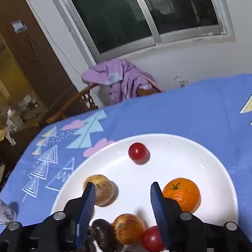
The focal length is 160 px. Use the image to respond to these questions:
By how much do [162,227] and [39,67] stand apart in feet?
4.20

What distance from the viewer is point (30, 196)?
31.4 cm

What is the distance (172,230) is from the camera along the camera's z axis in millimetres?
63

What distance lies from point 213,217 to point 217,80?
0.35 m

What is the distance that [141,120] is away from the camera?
35.6cm

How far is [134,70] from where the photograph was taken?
90.6cm

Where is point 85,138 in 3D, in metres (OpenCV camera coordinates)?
(-0.104, 0.031, 0.396)

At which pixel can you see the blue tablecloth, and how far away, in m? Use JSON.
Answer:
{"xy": [251, 155], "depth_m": 0.185}

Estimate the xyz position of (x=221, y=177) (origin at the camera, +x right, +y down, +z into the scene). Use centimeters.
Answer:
(11.6, 5.8, 15.7)

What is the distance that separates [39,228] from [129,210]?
0.519 feet

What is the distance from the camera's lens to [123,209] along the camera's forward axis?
0.664 ft

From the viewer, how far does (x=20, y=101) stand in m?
1.42

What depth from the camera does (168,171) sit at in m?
0.22

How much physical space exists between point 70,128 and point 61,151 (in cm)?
9.6

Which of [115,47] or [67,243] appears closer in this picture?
[67,243]

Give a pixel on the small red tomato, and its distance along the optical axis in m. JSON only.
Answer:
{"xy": [137, 151], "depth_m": 0.244}

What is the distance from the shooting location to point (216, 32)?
92.8 centimetres

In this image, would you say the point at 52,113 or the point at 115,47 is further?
the point at 115,47

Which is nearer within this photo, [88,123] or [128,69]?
[88,123]
